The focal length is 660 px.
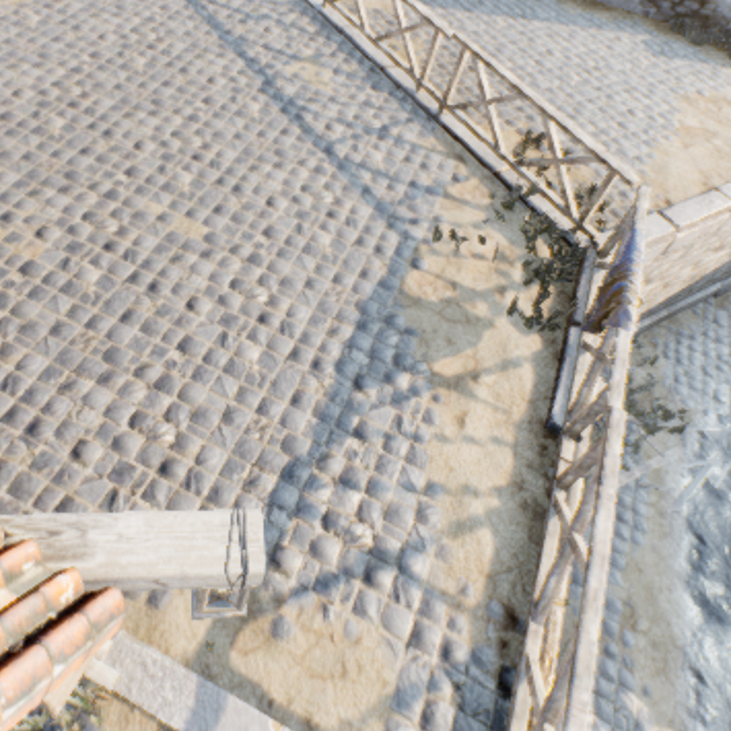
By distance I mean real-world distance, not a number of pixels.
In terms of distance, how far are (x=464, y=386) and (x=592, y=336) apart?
1.72 metres

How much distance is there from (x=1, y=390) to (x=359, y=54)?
8184 mm

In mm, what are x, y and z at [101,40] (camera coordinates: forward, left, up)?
(9429, 4176, 5169)

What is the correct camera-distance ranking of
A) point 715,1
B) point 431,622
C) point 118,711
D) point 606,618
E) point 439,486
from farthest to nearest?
point 715,1 > point 606,618 > point 439,486 > point 431,622 > point 118,711

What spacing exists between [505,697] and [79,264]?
5.71 meters

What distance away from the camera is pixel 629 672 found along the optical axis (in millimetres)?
9609

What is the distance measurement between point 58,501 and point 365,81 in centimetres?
803

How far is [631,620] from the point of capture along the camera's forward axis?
10.0 m

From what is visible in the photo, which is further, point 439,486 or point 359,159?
point 359,159

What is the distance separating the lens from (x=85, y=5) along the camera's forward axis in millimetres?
9892

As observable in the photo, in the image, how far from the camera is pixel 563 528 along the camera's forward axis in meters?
6.04

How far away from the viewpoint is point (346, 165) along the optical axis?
901 cm

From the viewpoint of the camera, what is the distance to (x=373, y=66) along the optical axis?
35.1 feet

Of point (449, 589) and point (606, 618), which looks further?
point (606, 618)

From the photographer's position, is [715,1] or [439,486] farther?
[715,1]

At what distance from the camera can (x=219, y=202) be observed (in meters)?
8.00

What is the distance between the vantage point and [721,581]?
1073 centimetres

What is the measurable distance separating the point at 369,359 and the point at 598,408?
224 cm

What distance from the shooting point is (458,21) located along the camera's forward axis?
40.4ft

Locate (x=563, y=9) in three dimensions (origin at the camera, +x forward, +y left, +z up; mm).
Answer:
(13632, -4119, 7550)

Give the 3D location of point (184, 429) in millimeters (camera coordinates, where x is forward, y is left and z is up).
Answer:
(6188, 1735, -575)

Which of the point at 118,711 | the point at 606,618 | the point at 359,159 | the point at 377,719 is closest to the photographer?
the point at 118,711

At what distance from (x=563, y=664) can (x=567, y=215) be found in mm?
5935
